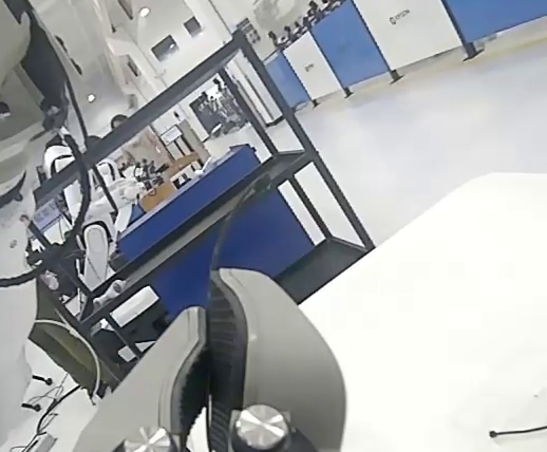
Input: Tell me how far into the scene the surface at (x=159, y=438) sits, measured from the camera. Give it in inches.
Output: Around 3.2 in.
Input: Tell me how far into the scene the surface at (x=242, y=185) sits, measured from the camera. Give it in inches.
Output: Around 67.8 in.
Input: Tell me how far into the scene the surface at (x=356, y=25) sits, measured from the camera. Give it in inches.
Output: Around 209.0 in.
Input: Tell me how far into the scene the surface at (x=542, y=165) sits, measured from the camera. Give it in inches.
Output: Around 90.7 in.
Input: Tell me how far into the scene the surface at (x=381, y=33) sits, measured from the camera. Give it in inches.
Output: Around 201.5 in.
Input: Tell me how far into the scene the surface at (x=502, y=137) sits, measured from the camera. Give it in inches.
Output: Around 110.5 in.
